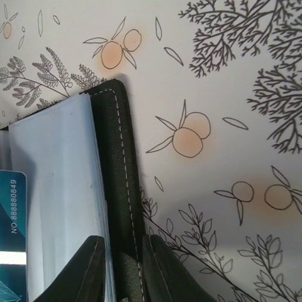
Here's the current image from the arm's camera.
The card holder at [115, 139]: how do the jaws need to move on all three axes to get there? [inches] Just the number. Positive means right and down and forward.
[-0.2, -1.3, 0.8]
